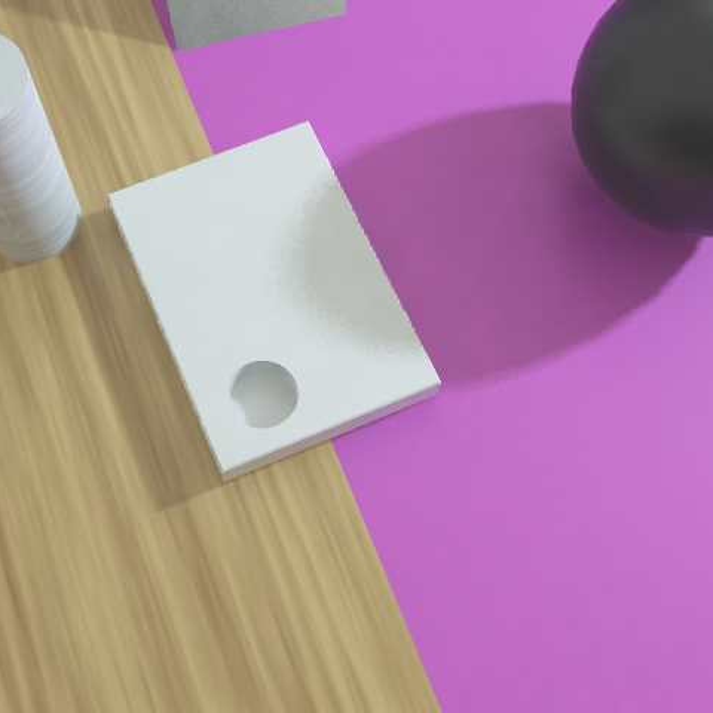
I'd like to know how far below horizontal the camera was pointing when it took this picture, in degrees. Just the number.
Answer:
69
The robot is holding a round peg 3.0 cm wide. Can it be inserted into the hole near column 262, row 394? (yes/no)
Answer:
No.
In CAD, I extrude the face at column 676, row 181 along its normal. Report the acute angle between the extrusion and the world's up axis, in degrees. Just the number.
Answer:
77
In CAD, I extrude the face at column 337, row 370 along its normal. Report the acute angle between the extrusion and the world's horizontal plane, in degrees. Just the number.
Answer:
90
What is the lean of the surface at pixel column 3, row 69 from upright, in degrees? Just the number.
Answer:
90
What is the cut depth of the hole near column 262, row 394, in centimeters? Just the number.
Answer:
0.8
